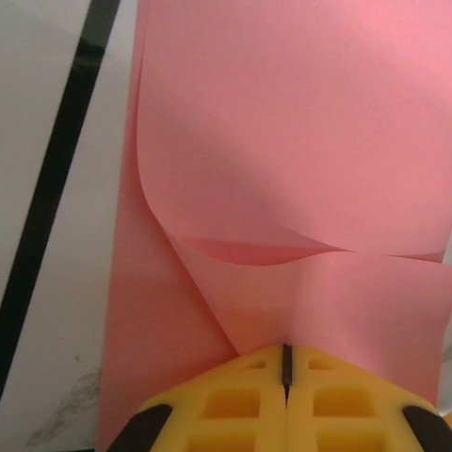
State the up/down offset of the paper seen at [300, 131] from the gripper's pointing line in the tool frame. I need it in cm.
Target offset 5.5 centimeters up.
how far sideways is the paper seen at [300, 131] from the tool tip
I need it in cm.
0.3 centimeters right, approximately.
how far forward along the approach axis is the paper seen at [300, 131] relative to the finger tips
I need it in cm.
Around 1.5 centimeters to go.
